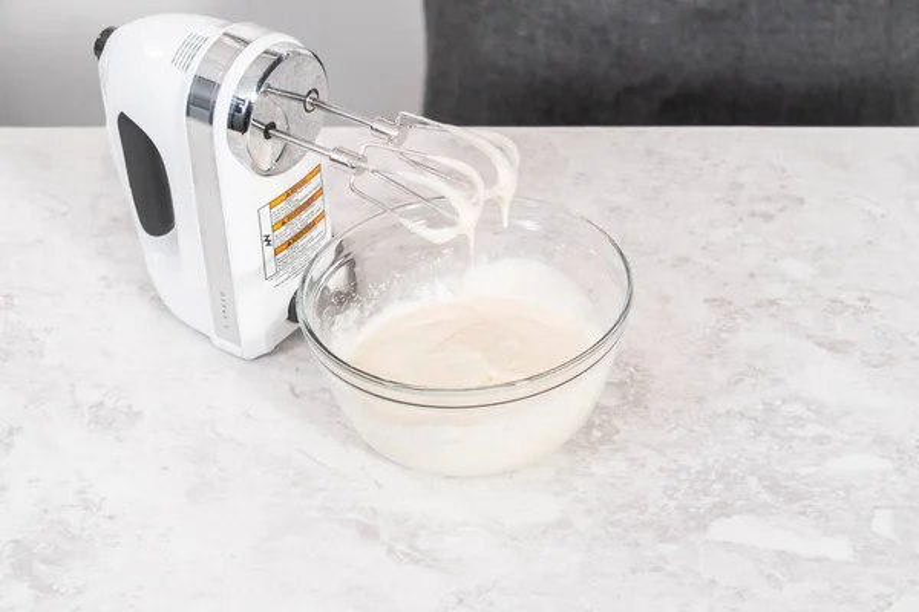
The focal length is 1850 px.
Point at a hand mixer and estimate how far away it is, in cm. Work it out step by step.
Position in the image: (244, 166)
Edge pixels: (97, 43), (330, 236)
Size in the image = √((330 − 97)² + (236 − 43)²) = 303 px
Physical size ≈ 19.7 cm
Depth = focal length × physical size / size in the image = 1850 × 19.7 / 303 = 120.3 cm
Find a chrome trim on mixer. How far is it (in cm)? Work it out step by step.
Position in the image: (210, 176)
Edge pixels: (219, 35), (219, 338)
Size in the image = 338 − 35 = 303 px
Physical size ≈ 19.4 cm
Depth = focal length × physical size / size in the image = 1850 × 19.4 / 303 = 118.4 cm
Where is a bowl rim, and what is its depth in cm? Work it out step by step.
Position in the image: (483, 389)
Edge pixels: (302, 331), (624, 322)
Size in the image = √((624 − 302)² + (331 − 322)²) = 322 px
Physical size ≈ 19.4 cm
Depth = focal length × physical size / size in the image = 1850 × 19.4 / 322 = 111.5 cm
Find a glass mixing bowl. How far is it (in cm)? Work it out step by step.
Position in the image: (478, 410)
Edge pixels: (310, 346), (622, 325)
Size in the image = √((622 − 310)² + (346 − 325)²) = 313 px
Physical size ≈ 20.2 cm
Depth = focal length × physical size / size in the image = 1850 × 20.2 / 313 = 119.4 cm
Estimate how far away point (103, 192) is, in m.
1.441
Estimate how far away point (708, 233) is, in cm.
136.6
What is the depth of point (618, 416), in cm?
120.2
